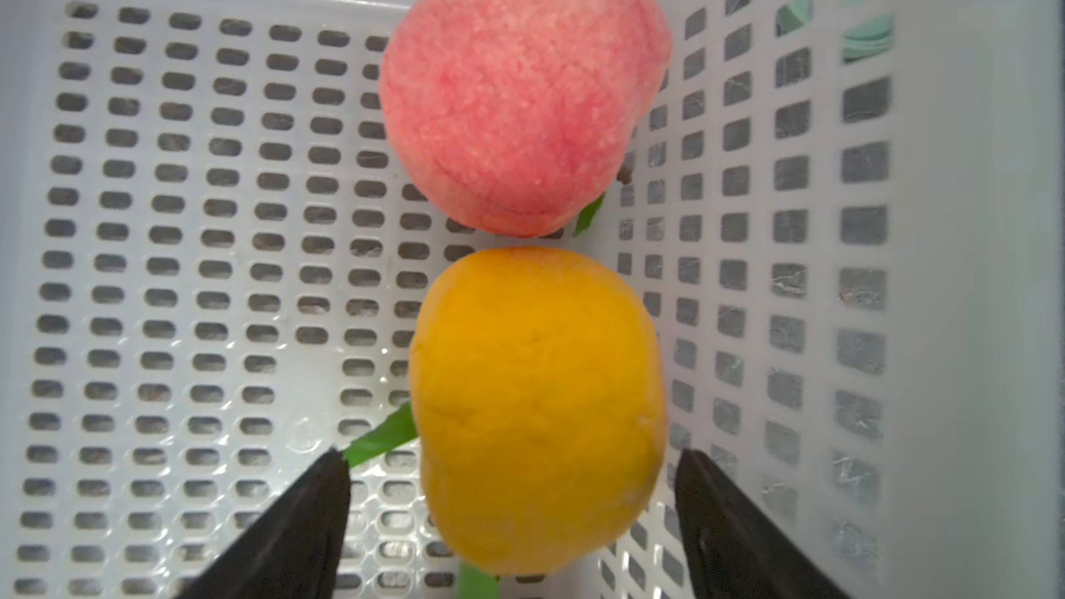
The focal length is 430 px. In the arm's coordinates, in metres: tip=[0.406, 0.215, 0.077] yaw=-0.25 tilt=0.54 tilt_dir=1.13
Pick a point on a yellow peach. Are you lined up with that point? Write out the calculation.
Yellow peach: pixel (537, 413)
Where the gripper would land: (512, 479)
Offset right in the picture ≈ 0.004 m
Offset up in the picture ≈ 0.016 m
Picture right, in the arm's axes = (cos(yaw), sin(yaw)) = (cos(-0.25), sin(-0.25)) = (0.969, -0.247)
Picture up, in the arm's axes = (-sin(yaw), cos(yaw)) = (0.247, 0.969)
Move = offset right × picture right + offset up × picture up = 0.004 × (0.969, -0.247) + 0.016 × (0.247, 0.969) = (0.008, 0.015) m
Target = tip + move = (0.406, 0.215) + (0.008, 0.015) = (0.414, 0.230) m
Length of the move = √(0.008² + 0.015²) = 0.017 m
Lined up (within 0.02 m)? 0.017 < 0.02, so yes
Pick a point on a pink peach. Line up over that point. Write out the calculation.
Pink peach: pixel (523, 84)
Where the gripper would land: (512, 479)
Offset right in the picture ≈ 0.001 m
Offset up in the picture ≈ 0.080 m
Picture right, in the arm's axes = (cos(yaw), sin(yaw)) = (cos(-0.25), sin(-0.25)) = (0.969, -0.247)
Picture up, in the arm's axes = (-sin(yaw), cos(yaw)) = (0.247, 0.969)
Move = offset right × picture right + offset up × picture up = 0.001 × (0.969, -0.247) + 0.080 × (0.247, 0.969) = (0.021, 0.077) m
Target = tip + move = (0.406, 0.215) + (0.021, 0.077) = (0.427, 0.292) m
Length of the move = √(0.021² + 0.077²) = 0.080 m
Lined up already (within 0.02 m)? 0.080 ≥ 0.02, so no
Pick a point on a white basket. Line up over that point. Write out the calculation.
White basket: pixel (966, 196)
Where the gripper would land: (512, 479)
Offset right in the picture ≈ 0.064 m
Offset up in the picture ≈ 0.054 m
Picture right, in the arm's axes = (cos(yaw), sin(yaw)) = (cos(-0.25), sin(-0.25)) = (0.969, -0.247)
Picture up, in the arm's axes = (-sin(yaw), cos(yaw)) = (0.247, 0.969)
Move = offset right × picture right + offset up × picture up = 0.064 × (0.969, -0.247) + 0.054 × (0.247, 0.969) = (0.075, 0.037) m
Target = tip + move = (0.406, 0.215) + (0.075, 0.037) = (0.481, 0.252) m
Length of the move = √(0.075² + 0.037²) = 0.084 m
Lined up already (within 0.02 m)? 0.084 ≥ 0.02, so no
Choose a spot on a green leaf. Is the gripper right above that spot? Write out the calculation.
Green leaf: pixel (382, 436)
Where the gripper would land: (512, 479)
Offset right in the picture ≈ -0.035 m
Offset up in the picture ≈ -0.005 m (measured parallel to the ground, though from here the point appears above the landing spot)
Picture right, in the arm's axes = (cos(yaw), sin(yaw)) = (cos(-0.25), sin(-0.25)) = (0.969, -0.247)
Picture up, in the arm's axes = (-sin(yaw), cos(yaw)) = (0.247, 0.969)
Move = offset right × picture right + offset up × picture up = -0.035 × (0.969, -0.247) + (-0.005) × (0.247, 0.969) = (-0.035, 0.004) m
Target = tip + move = (0.406, 0.215) + (-0.035, 0.004) = (0.371, 0.219) m
Length of the move = √((-0.035)² + 0.004²) = 0.035 m
Lined up (within 0.02 m)? 0.035 ≥ 0.02, so no
